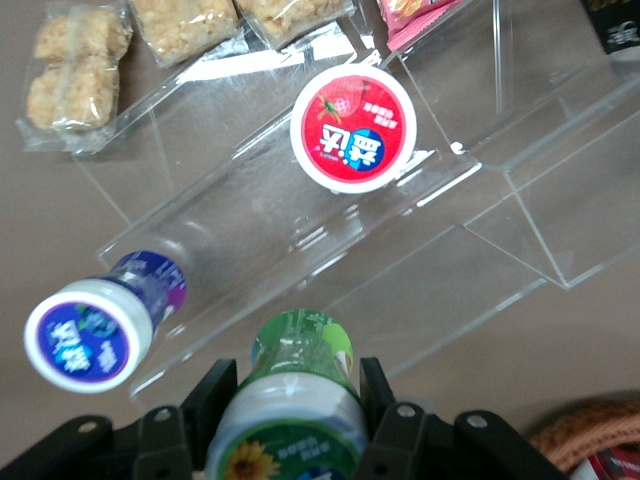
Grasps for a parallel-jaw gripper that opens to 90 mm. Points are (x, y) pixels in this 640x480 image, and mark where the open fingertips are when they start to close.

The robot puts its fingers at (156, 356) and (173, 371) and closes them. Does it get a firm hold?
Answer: Yes

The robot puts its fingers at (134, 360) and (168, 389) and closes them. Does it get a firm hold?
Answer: Yes

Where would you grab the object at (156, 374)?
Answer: [[163, 347], [184, 367]]

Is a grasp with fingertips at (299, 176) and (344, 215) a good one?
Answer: No

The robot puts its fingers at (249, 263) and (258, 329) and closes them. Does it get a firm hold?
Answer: Yes

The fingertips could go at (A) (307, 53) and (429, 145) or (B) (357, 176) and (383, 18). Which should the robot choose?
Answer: A

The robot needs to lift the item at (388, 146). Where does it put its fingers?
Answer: [[311, 61], [383, 199]]

